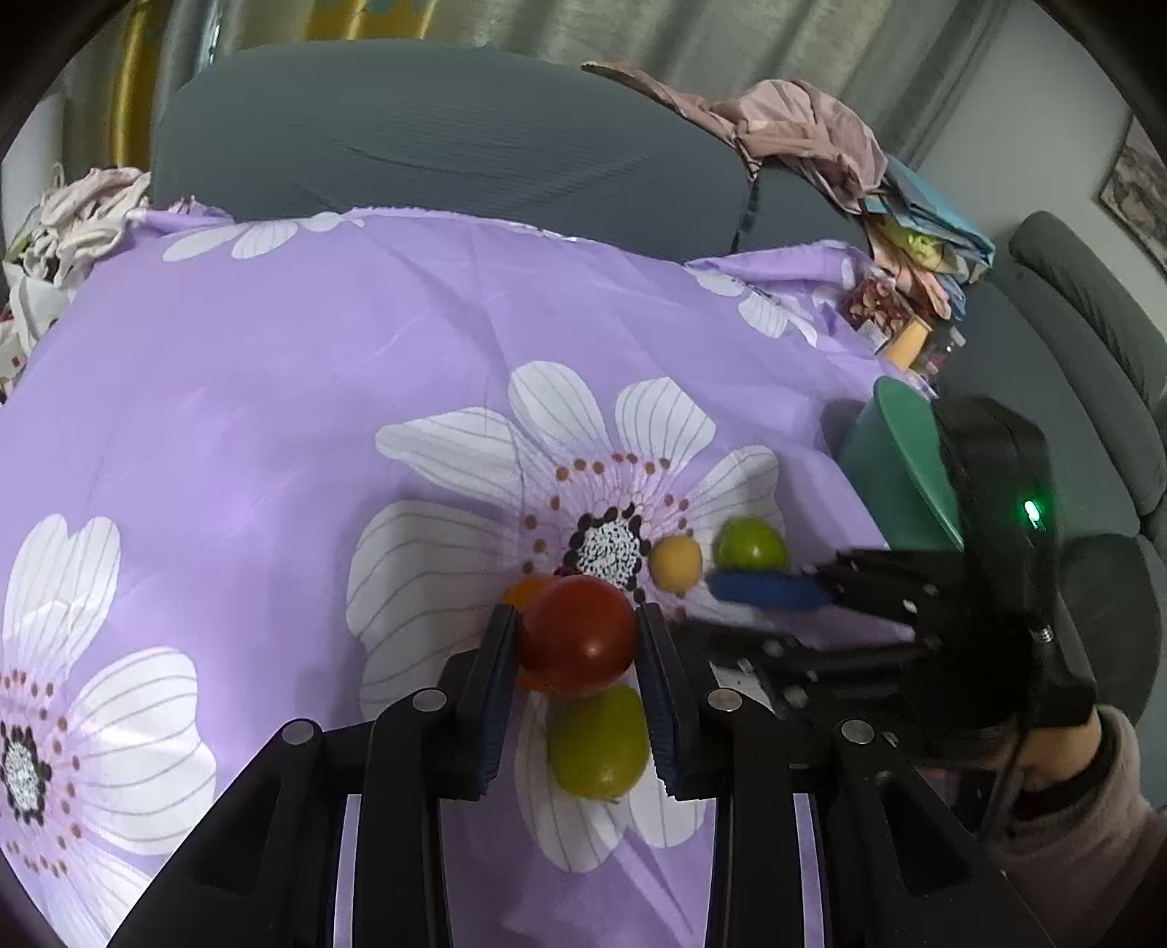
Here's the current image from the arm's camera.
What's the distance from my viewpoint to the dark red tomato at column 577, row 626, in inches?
4.1 inches
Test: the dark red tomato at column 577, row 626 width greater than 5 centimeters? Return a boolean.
false
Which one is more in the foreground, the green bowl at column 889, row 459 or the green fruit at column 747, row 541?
the green fruit
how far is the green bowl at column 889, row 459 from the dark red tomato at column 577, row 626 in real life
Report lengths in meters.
0.256 meters
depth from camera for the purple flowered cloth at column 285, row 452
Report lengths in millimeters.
172 millimeters
